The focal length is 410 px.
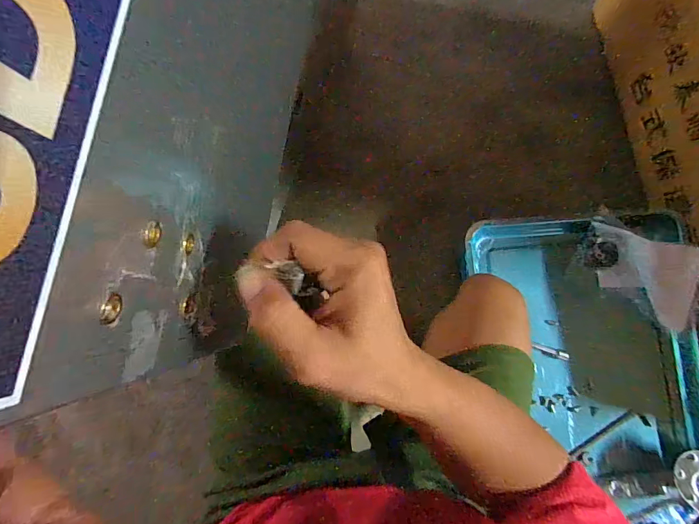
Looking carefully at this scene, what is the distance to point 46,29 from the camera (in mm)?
112

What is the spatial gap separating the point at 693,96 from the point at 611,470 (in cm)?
62.8

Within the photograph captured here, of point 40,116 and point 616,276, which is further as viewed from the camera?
point 616,276

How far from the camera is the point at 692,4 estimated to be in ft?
1.954

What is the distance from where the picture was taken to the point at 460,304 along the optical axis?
0.605 m

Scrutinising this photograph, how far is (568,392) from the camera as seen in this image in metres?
0.708

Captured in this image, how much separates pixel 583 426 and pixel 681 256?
0.329 m

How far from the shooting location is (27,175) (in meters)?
0.116

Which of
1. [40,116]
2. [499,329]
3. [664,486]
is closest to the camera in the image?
[40,116]

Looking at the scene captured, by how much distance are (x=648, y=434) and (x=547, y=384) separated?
187mm

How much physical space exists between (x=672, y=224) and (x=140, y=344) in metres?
0.863

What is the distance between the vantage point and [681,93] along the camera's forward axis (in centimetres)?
64.5

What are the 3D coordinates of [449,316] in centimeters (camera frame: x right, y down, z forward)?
(15.1, 8.1, 61.1)

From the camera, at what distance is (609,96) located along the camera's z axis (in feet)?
2.624

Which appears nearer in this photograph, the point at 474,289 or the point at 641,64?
the point at 474,289

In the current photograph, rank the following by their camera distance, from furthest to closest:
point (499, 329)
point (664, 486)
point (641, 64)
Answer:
point (641, 64) → point (664, 486) → point (499, 329)

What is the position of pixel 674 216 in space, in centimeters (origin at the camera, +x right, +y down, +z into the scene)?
(58.2, -8.2, 70.0)

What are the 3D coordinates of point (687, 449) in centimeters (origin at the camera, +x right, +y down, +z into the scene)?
(57.0, 31.4, 67.0)

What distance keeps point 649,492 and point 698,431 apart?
13.3cm

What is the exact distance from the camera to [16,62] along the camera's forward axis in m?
0.106

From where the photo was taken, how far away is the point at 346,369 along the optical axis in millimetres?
217

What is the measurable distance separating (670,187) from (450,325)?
1.632ft

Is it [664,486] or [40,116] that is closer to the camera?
[40,116]
